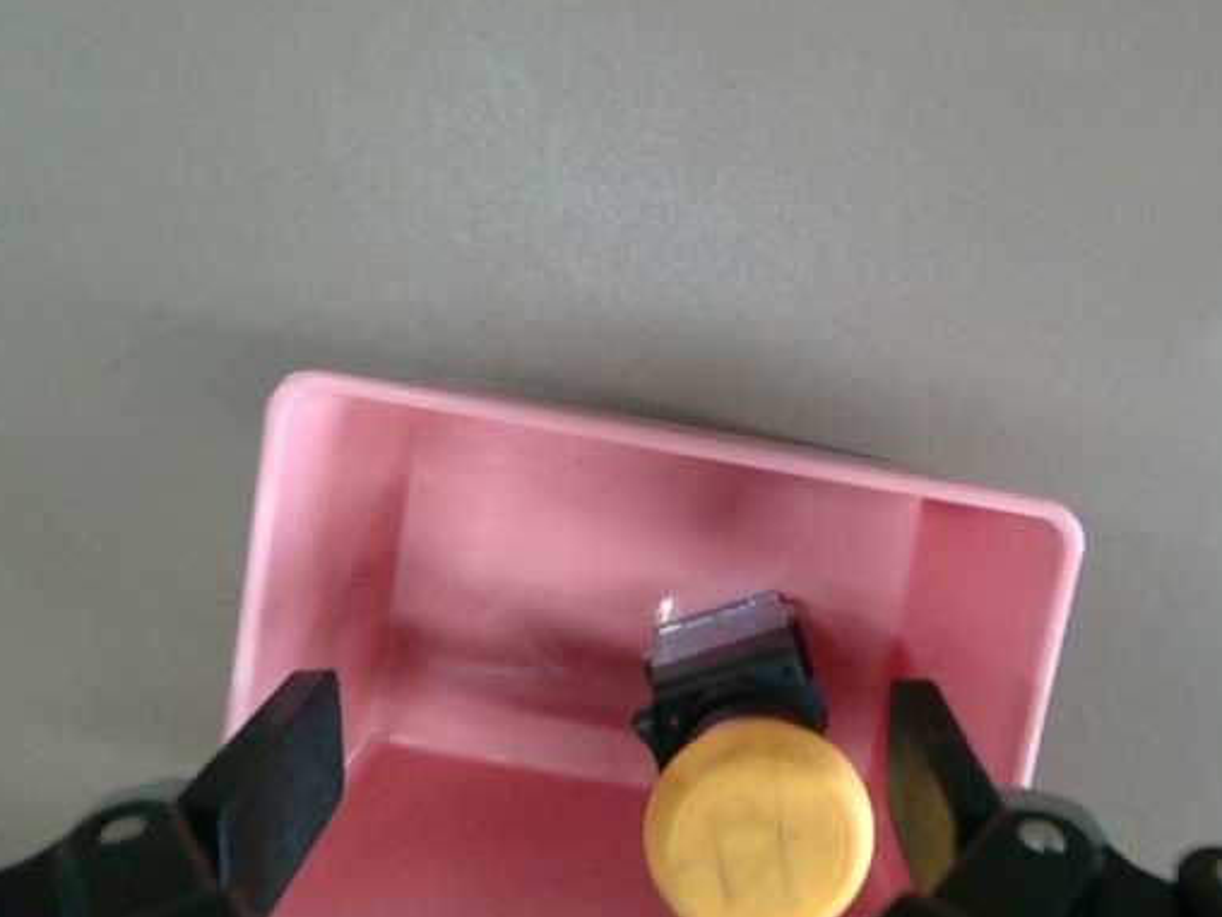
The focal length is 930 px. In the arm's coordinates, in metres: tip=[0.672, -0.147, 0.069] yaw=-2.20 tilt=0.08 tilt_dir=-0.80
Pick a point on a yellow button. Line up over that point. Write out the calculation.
Yellow button: at (761, 829)
Where the gripper would land: (635, 591)
Offset right in the image ≈ 0.023 m
Offset up in the image ≈ -0.018 m
Image right, in the arm's axes = (cos(yaw), sin(yaw)) = (cos(-2.20), sin(-2.20)) = (-0.589, -0.808)
Image up, in the arm's axes = (-sin(yaw), cos(yaw)) = (0.808, -0.589)
Move = offset right × image right + offset up × image up = 0.023 × (-0.589, -0.808) + (-0.018) × (0.808, -0.589) = (-0.028, -0.008) m
Goal = tip + move = (0.672, -0.147) + (-0.028, -0.008) = (0.644, -0.155) m
Distance to move = √((-0.028)² + (-0.008)²) = 0.029 m
Lined up to begin with (within 0.02 m)? 0.029 ≥ 0.02, so no
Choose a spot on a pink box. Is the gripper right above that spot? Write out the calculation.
Pink box: at (472, 552)
Where the gripper would land: (635, 591)
Offset right in the image ≈ -0.040 m
Offset up in the image ≈ 0.011 m
Image right, in the arm's axes = (cos(yaw), sin(yaw)) = (cos(-2.20), sin(-2.20)) = (-0.589, -0.808)
Image up, in the arm's axes = (-sin(yaw), cos(yaw)) = (0.808, -0.589)
Move = offset right × image right + offset up × image up = -0.040 × (-0.589, -0.808) + 0.011 × (0.808, -0.589) = (0.032, 0.026) m
Goal = tip + move = (0.672, -0.147) + (0.032, 0.026) = (0.704, -0.121) m
Distance to move = √(0.032² + 0.026²) = 0.041 m
Lined up (within 0.02 m)? 0.041 ≥ 0.02, so no
